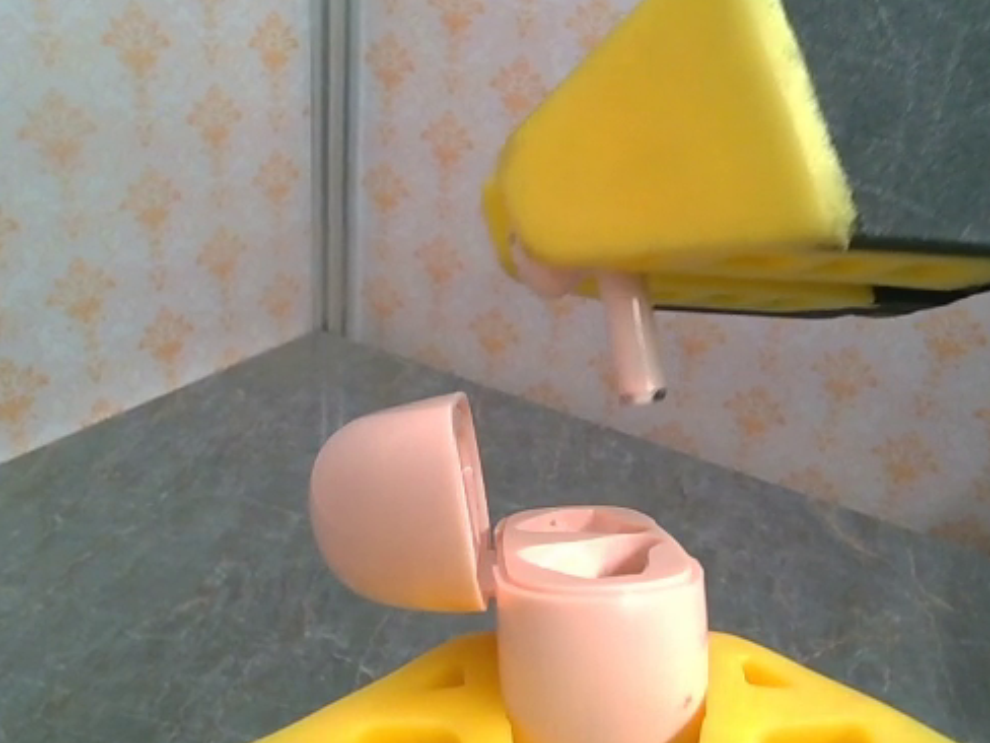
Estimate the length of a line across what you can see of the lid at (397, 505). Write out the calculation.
Physical size ≈ 1.8 cm
Edges: (382, 412), (415, 608)
Apparent size = √((415 − 382)² + (608 − 412)²) = 199 px
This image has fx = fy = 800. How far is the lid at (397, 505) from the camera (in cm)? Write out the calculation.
Distance = focal length × physical size / apparent size = 800 × 1.8 / 199 = 7.2 cm
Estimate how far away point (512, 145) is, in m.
0.09
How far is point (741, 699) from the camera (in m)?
0.07
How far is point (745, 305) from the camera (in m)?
0.13
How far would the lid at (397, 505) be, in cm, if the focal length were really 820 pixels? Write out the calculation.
Distance = focal length × physical size / apparent size = 820 × 1.8 / 199 = 7.4 cm
